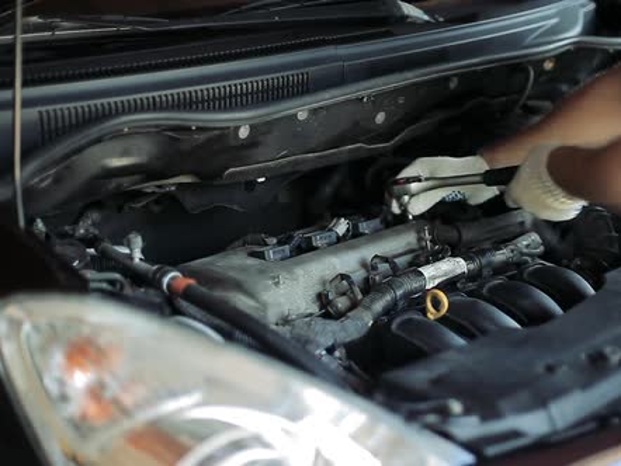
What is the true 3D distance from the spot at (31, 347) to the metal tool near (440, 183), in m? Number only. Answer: 0.846
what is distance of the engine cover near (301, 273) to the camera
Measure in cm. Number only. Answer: 216.2
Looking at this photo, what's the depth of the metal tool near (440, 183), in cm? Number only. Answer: 236.1
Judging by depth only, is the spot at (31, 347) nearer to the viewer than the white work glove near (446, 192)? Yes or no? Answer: yes
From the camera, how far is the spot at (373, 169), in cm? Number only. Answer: 248.3
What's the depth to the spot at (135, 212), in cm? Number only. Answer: 226.3
